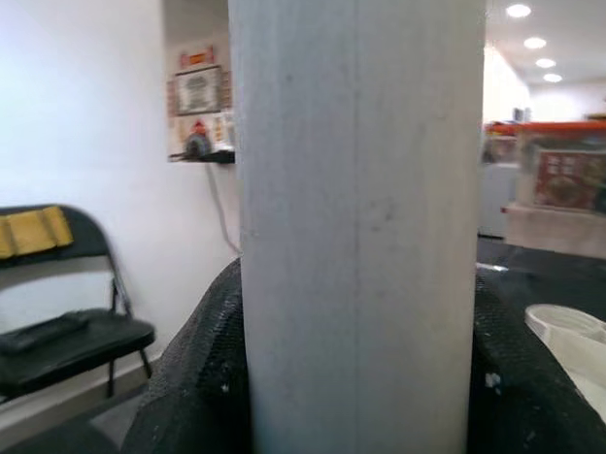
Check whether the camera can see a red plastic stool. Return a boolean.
False
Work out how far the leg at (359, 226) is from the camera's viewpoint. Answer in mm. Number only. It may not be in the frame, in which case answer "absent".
54
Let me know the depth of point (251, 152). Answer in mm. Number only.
59
